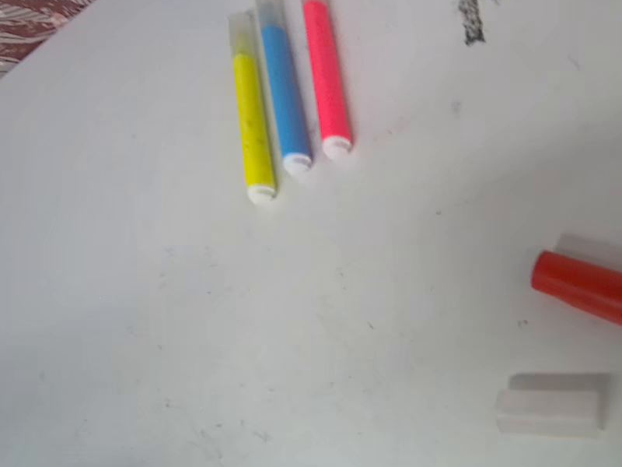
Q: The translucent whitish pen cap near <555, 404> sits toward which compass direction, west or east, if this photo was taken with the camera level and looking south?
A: West
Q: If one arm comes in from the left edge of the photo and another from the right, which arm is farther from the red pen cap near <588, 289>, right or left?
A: Left
